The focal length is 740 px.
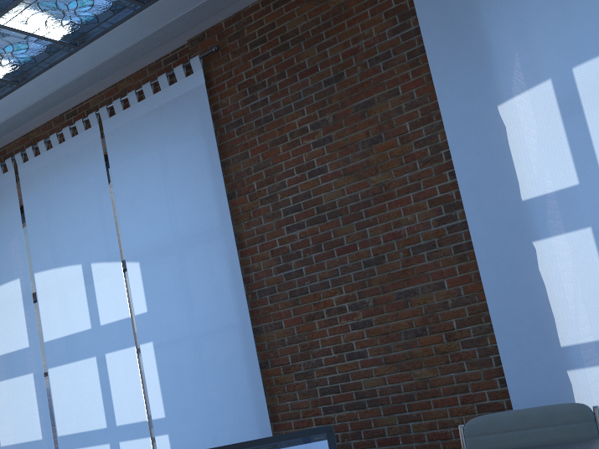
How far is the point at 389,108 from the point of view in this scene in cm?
499

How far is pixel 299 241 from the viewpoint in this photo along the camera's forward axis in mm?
5370

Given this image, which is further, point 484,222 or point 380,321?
point 380,321

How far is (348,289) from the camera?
5.12 m

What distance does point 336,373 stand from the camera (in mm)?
5152

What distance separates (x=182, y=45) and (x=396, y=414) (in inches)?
134

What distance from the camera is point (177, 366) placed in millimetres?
5918

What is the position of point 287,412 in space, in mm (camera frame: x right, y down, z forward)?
(-85, 1370, 5375)

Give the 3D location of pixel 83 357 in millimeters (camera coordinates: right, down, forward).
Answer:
(-1922, 1181, 6577)

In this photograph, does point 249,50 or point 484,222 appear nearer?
point 484,222

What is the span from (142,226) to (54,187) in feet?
4.06

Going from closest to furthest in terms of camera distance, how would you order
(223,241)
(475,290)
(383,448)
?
(475,290)
(383,448)
(223,241)

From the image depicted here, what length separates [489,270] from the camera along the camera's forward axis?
4.47m

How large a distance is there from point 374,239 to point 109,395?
9.45ft

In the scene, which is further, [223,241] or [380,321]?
[223,241]

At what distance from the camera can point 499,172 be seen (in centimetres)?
446

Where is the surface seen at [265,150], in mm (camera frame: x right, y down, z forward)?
(-257, -555, 5580)

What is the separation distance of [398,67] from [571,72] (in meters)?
1.16

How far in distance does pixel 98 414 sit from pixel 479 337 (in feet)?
11.7

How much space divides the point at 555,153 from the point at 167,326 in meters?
3.31

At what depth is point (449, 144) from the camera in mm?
4650

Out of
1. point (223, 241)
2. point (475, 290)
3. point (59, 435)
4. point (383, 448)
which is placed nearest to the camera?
point (475, 290)

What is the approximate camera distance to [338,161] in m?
5.20
